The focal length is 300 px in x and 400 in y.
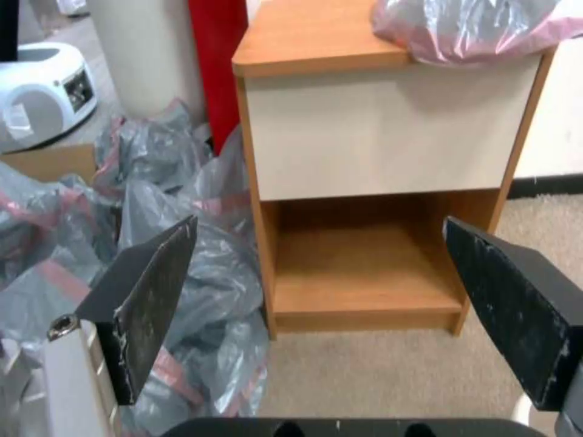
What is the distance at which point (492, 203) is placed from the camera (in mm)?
466

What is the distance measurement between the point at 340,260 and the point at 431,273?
0.19m

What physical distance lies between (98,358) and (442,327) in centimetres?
68.1

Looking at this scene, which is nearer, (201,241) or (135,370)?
(135,370)

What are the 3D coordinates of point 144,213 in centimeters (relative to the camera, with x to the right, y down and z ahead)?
(-26.0, -0.7, 52.3)

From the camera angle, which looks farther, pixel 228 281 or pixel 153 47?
pixel 153 47

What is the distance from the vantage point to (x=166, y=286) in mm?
101

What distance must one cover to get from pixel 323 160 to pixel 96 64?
207.4 centimetres

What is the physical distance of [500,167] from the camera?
0.42 meters

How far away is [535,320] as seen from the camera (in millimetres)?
78

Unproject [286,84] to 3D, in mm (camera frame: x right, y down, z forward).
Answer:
(-7, -126, 372)

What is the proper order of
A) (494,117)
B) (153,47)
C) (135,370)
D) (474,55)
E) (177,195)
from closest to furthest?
1. (135,370)
2. (474,55)
3. (494,117)
4. (177,195)
5. (153,47)

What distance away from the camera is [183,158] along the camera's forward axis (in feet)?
2.65

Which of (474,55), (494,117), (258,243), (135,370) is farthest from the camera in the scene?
(258,243)

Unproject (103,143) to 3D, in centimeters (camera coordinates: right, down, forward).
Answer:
(-48.8, -14.6, 76.3)

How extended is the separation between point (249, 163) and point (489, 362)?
0.55 m

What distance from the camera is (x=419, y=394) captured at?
0.56m

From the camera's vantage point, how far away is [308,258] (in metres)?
0.68

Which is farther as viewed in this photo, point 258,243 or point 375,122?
point 258,243

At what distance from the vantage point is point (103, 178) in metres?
0.70

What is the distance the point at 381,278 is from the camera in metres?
0.63

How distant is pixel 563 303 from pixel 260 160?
383 mm

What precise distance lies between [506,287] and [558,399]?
23 mm
